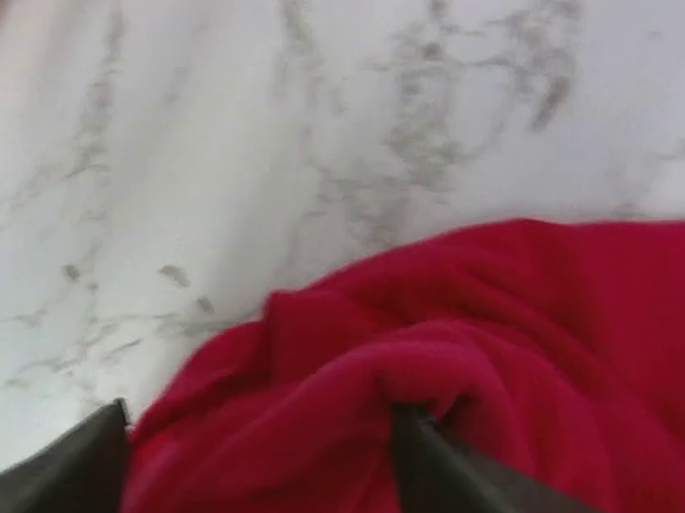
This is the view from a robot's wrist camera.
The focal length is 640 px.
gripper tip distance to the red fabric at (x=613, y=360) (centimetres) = 12.0
